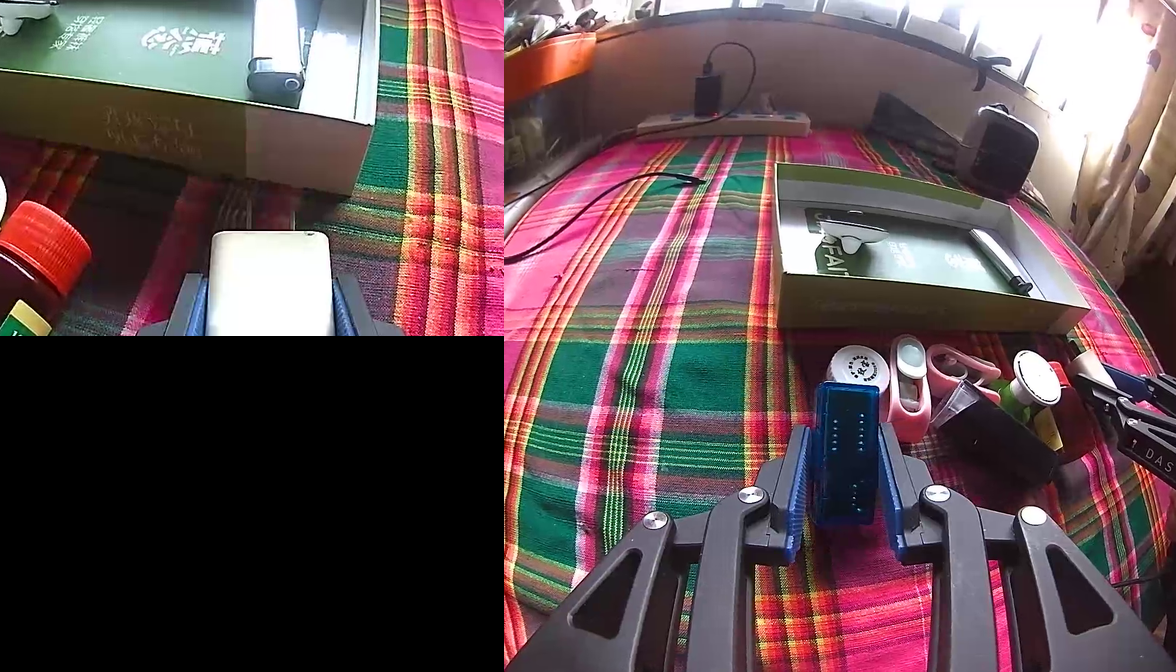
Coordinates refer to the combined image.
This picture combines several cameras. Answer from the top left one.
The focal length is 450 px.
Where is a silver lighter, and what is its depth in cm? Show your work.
Pixel: (277, 44)
Endpoints: (253, 43), (301, 49)
Size in pixels = √((301 − 253)² + (49 − 43)²) = 48 px
True size ≈ 2.0 cm
Distance = focal length × true size / size in pixels = 450 × 2.0 / 48 = 18.8 cm
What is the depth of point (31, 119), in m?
0.156
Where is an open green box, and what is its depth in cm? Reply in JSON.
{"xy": [122, 132], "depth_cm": 15.1}
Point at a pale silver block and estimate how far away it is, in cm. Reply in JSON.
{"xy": [272, 307], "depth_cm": 10.9}
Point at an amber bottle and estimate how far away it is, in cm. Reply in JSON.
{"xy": [6, 300], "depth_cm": 9.6}
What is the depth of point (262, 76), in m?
0.176
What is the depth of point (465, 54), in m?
0.212
